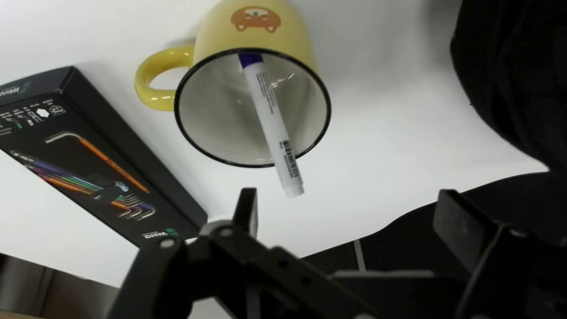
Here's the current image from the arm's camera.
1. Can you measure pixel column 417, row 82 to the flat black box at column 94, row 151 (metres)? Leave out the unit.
0.298
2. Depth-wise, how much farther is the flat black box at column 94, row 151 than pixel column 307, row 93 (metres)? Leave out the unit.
0.066
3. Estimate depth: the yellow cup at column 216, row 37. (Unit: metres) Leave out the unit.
0.192
